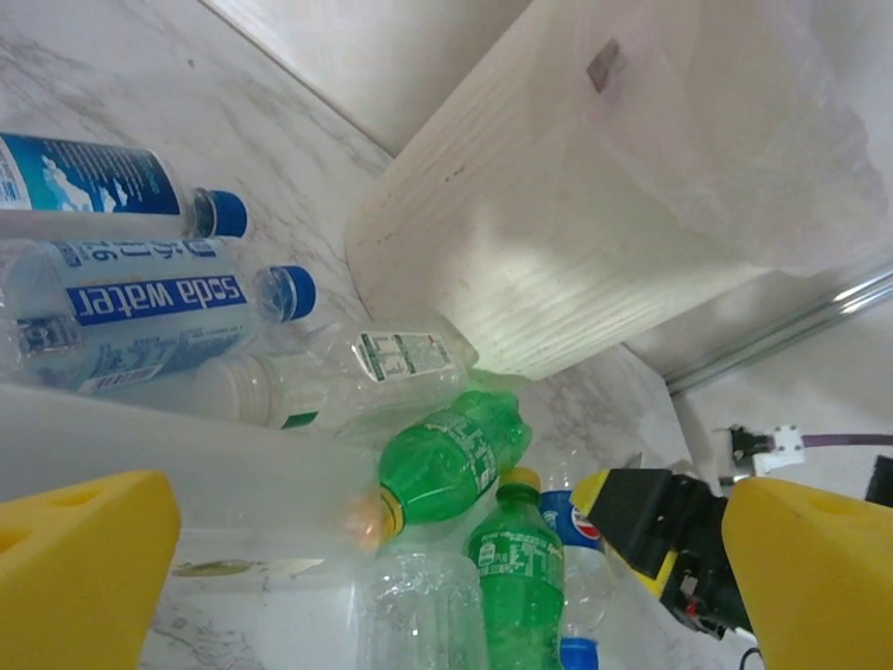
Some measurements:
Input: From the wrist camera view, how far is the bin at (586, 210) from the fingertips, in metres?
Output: The bin at (586, 210) is 0.255 metres away.
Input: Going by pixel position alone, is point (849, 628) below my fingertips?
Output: Yes.
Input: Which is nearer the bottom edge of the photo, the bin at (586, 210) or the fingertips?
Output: The fingertips are nearer the bottom of the photo than the bin at (586, 210).
